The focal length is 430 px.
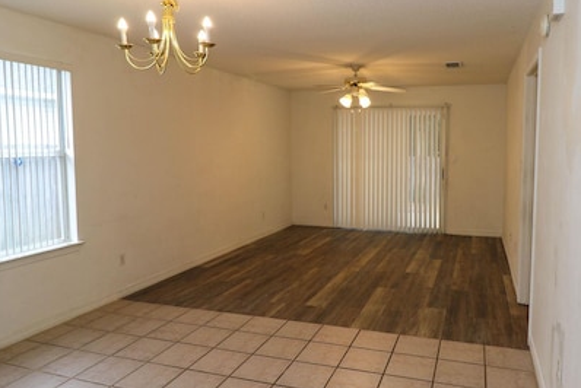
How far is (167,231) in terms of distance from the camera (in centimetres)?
509

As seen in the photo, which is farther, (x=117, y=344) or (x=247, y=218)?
(x=247, y=218)

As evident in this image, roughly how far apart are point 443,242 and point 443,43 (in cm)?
341

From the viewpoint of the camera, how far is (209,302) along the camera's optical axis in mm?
4265

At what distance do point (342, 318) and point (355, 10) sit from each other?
2539 mm

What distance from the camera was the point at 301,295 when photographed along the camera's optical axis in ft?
14.4

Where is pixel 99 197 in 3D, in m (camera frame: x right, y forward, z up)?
(-1.77, 4.27, -0.03)

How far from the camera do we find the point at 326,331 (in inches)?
138

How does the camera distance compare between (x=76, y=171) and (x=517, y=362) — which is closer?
(x=517, y=362)

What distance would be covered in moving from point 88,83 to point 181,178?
1.53 metres

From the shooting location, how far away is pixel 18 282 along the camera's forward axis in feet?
11.9

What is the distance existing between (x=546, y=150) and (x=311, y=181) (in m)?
5.67

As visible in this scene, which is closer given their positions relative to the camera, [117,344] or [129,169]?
[117,344]

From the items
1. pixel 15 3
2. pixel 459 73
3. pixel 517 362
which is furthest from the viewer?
pixel 459 73

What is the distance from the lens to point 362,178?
7705mm

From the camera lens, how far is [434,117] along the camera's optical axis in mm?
7079

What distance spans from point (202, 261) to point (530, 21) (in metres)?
4.49

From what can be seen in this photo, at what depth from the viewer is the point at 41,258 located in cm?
379

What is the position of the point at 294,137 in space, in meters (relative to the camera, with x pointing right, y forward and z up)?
(0.10, 8.14, 1.07)

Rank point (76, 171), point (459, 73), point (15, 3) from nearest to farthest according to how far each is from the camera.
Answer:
point (15, 3) → point (76, 171) → point (459, 73)

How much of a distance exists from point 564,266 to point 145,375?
2.62 metres

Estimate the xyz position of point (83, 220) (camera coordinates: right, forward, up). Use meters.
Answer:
(-1.85, 4.14, -0.24)

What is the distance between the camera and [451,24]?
136 inches
